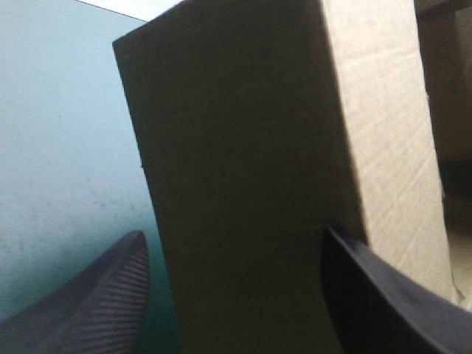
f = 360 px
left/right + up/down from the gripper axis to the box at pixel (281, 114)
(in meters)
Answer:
0.014 m right and 0.043 m up
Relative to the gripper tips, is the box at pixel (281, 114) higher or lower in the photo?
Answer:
higher
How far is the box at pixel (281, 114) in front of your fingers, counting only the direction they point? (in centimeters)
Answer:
1.5 cm
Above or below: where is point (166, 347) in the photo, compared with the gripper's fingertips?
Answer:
below
